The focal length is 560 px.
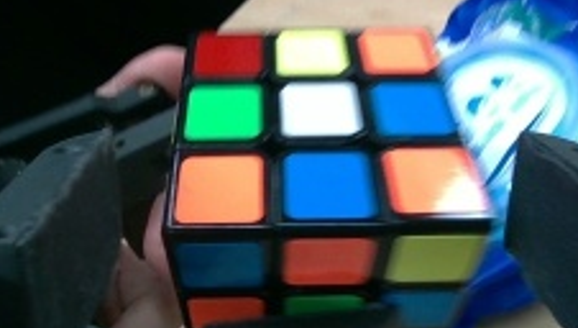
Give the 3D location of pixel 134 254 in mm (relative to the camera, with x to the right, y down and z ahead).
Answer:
(-48, 28, 170)

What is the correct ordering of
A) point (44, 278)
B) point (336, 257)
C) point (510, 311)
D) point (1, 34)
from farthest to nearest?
point (1, 34) → point (510, 311) → point (336, 257) → point (44, 278)

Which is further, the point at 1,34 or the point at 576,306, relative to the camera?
the point at 1,34

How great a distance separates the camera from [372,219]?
96 mm

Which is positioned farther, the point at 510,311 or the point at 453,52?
the point at 453,52

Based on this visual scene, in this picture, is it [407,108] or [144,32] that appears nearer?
[407,108]

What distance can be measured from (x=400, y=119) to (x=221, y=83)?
3.8 cm

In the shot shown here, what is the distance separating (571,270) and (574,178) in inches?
0.53

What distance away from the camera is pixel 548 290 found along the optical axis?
8.8 centimetres

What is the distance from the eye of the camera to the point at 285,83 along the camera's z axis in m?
0.119

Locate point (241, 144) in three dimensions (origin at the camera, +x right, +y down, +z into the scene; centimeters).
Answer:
(-0.9, -0.4, 10.8)

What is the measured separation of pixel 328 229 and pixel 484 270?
0.382 feet

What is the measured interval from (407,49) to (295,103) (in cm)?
3.2

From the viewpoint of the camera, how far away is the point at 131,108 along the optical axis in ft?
0.549

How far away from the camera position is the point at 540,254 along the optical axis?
89 mm

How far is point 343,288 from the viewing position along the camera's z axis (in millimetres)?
105

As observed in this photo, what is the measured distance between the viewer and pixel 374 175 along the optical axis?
103 mm

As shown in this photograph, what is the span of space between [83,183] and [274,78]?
0.055m

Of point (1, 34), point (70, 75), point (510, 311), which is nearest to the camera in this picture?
point (510, 311)

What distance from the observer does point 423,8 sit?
1.229ft

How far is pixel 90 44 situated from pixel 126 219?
2.956 ft

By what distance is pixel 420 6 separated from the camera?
0.378 m

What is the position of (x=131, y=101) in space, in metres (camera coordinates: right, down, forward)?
(-0.048, -0.019, 0.168)
